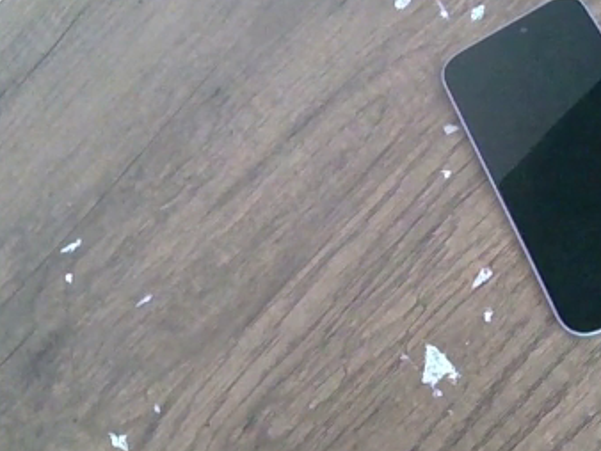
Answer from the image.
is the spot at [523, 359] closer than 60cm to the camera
Yes

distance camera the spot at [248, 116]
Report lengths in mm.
390mm or so.

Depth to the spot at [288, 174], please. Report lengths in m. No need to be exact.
It's 0.36m away.

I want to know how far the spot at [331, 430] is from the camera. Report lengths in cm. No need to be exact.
It's roughly 30cm from the lens.

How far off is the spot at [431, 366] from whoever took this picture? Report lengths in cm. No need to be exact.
It's 29cm away.

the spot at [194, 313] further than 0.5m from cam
No

